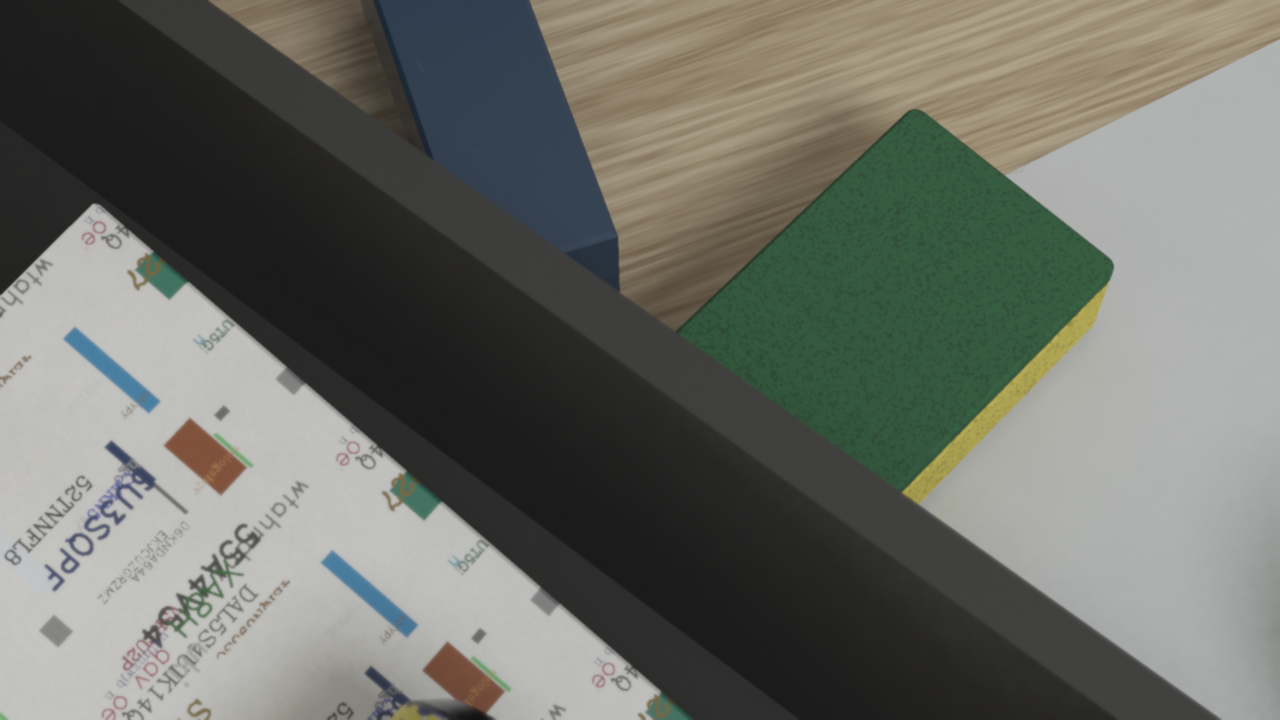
what is distance of the sponge located at (x=907, y=305) to the camera
(in centimeters) Tell me briefly. Depth: 54.1 centimeters.
dist the sponge located at (x=907, y=305) to point (x=889, y=82) (centimeters)? Tell me briefly. Roughly 8.1 centimeters.
For this image, is the camera closer to point (x=228, y=534) or not, when compared with point (x=889, y=82)? Yep.
Need depth of point (x=893, y=618) from the camera. (in centimeters) Tell me briefly. Roughly 44.3 centimeters from the viewpoint.
